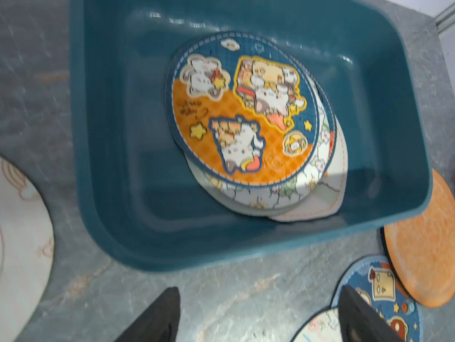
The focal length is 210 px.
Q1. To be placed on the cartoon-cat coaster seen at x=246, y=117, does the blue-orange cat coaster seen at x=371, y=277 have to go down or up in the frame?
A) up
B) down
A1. A

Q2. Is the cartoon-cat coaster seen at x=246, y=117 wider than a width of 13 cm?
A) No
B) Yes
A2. B

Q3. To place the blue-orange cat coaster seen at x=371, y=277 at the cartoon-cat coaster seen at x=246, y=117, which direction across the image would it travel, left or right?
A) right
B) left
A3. B

